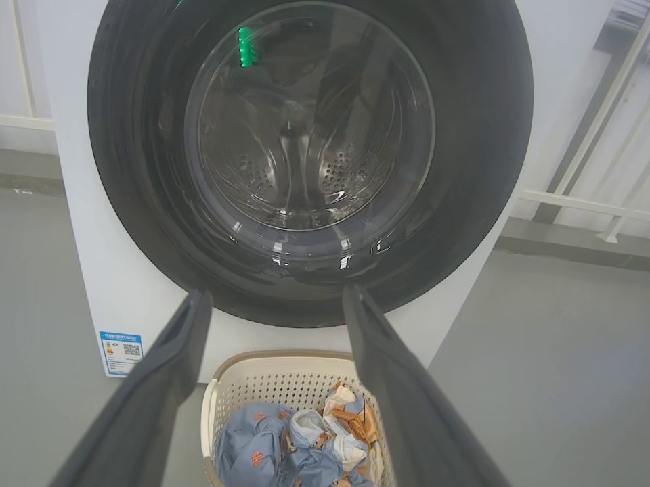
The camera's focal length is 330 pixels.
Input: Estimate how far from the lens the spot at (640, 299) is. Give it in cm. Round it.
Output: I'd estimate 121 centimeters.
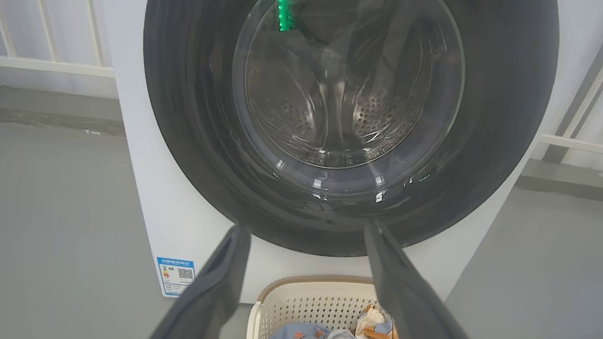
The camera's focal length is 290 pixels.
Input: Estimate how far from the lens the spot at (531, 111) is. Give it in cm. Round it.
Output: I'd estimate 33 centimeters.
